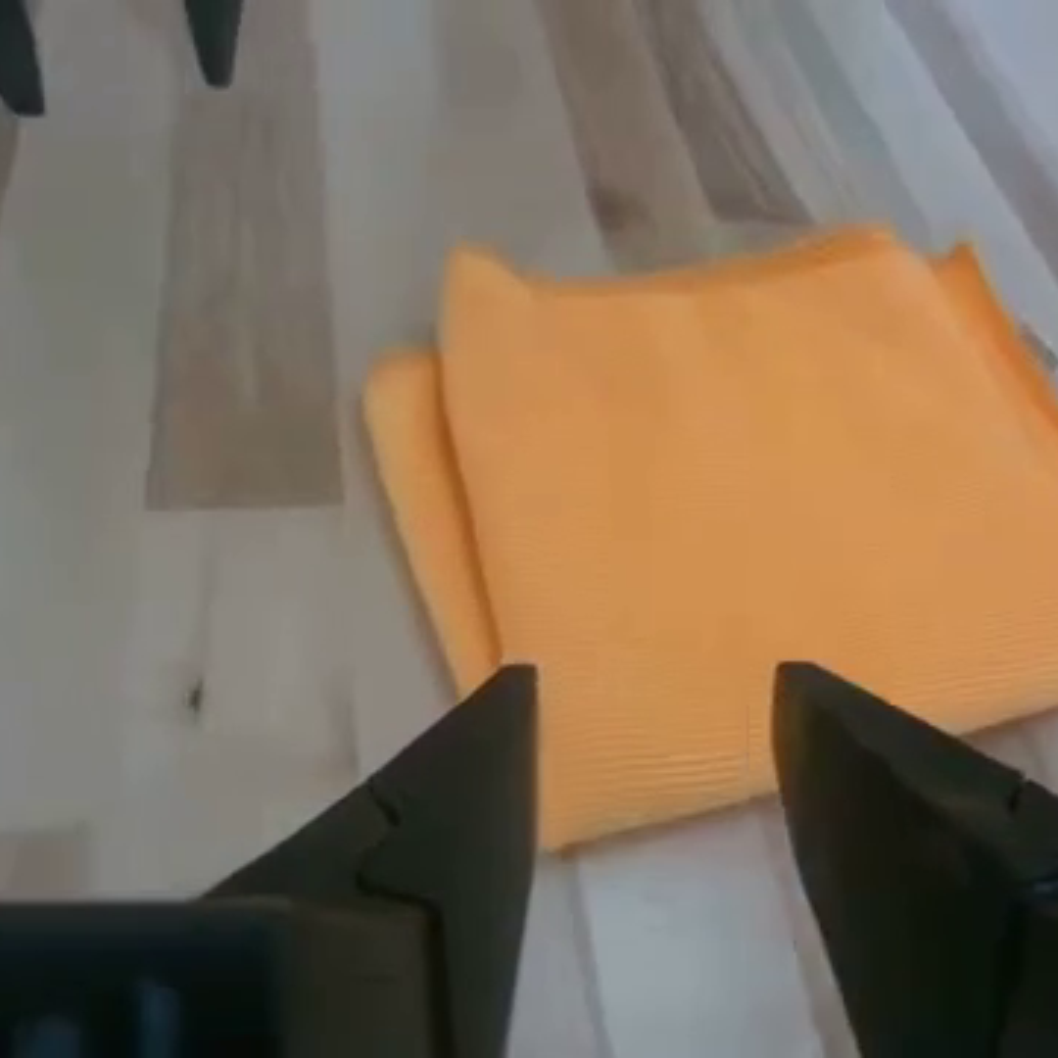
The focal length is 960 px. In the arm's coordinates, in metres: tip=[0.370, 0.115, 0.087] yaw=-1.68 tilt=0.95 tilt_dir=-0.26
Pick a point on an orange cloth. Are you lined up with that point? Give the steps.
Orange cloth: pixel (742, 465)
Spot straight below the gripper: (513, 896)
Offset right in the image ~ 0.055 m
Offset up in the image ~ 0.110 m
Image right, in the arm's axes = (cos(yaw), sin(yaw)) = (cos(-1.68), sin(-1.68)) = (-0.109, -0.994)
Image up, in the arm's axes = (-sin(yaw), cos(yaw)) = (0.994, -0.109)
Move = offset right * image right + offset up * image up = 0.055 * (-0.109, -0.994) + 0.110 * (0.994, -0.109) = (0.103, -0.067) m
Goal = tip + move = (0.370, 0.115) + (0.103, -0.067) = (0.473, 0.048) m
Length of the move = sqrt(0.103**2 + (-0.067)**2) = 0.123 m
Lined up (within 0.02 m)? 0.123 >= 0.02, so no
